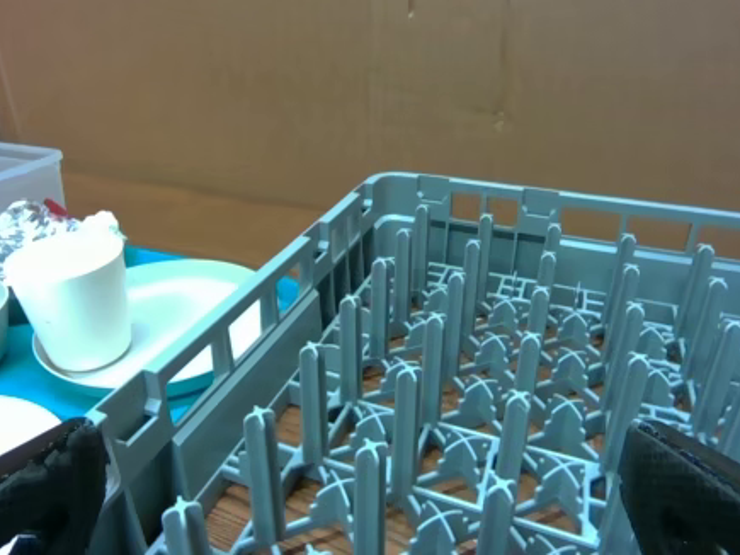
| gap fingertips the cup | 0.33 meters |
